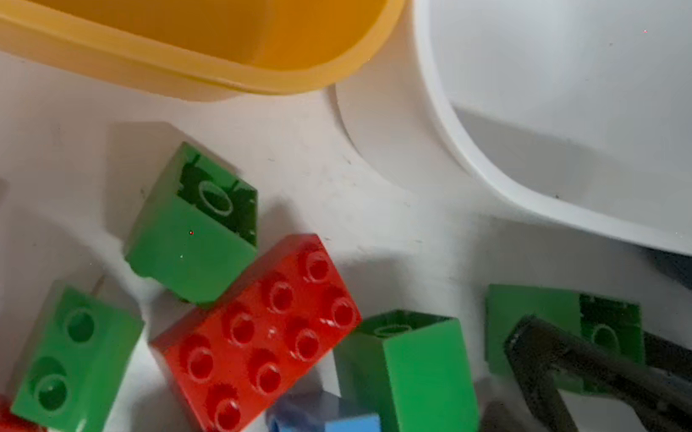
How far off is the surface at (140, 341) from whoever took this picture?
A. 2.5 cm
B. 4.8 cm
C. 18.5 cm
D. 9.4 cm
C
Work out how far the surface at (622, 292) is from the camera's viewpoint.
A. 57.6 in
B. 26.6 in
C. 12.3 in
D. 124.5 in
C
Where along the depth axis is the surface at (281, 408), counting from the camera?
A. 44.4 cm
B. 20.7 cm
B
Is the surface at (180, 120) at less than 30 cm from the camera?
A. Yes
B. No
A
